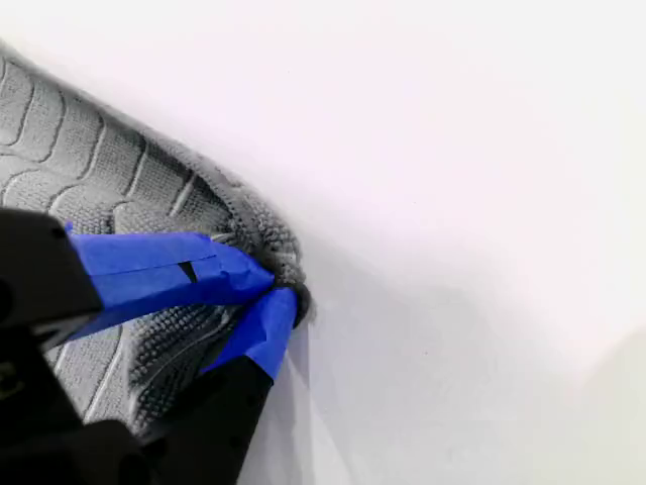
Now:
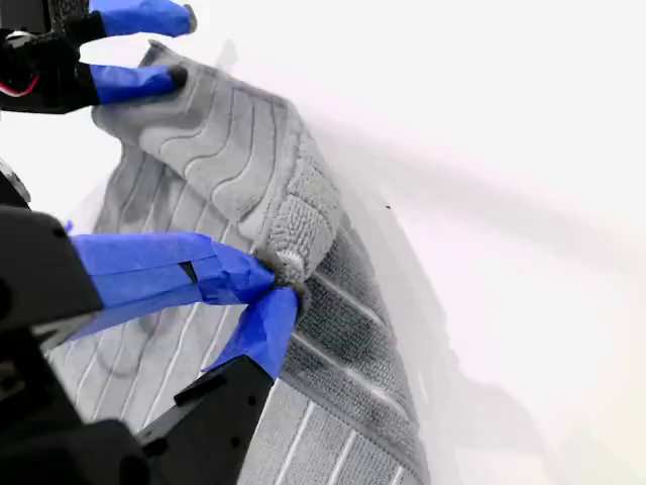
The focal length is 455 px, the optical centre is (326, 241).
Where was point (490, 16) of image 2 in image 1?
out of view
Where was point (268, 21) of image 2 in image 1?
out of view
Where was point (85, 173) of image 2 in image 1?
out of view
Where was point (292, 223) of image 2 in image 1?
moved
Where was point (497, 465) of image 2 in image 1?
out of view
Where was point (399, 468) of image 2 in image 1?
out of view
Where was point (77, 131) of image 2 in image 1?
out of view
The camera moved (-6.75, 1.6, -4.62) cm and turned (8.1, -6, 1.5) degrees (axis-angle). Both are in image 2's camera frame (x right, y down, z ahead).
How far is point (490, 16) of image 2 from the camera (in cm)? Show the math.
Same point in image 1: out of view, so can't triangulate
Depth by eye ≈ 18.0 cm
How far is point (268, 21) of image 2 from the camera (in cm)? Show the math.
Same point in image 1: out of view, so can't triangulate
Depth by eye ≈ 24.5 cm
